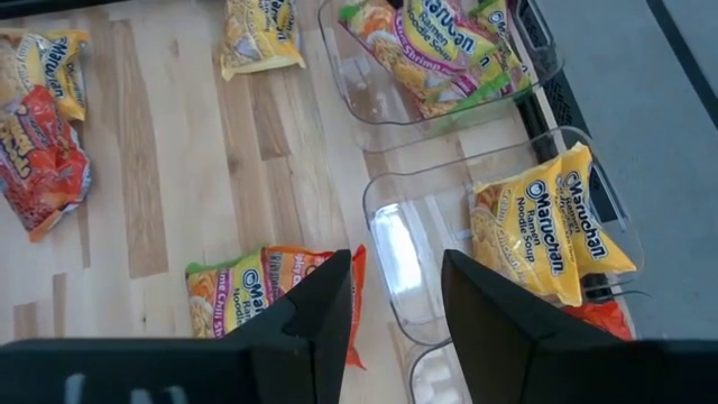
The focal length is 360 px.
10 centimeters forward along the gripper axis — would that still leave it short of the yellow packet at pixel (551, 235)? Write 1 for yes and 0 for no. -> 1
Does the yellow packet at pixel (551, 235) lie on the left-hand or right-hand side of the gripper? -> Right.
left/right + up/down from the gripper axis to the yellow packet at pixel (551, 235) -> Right by 17.6 centimeters, down by 9.9 centimeters.
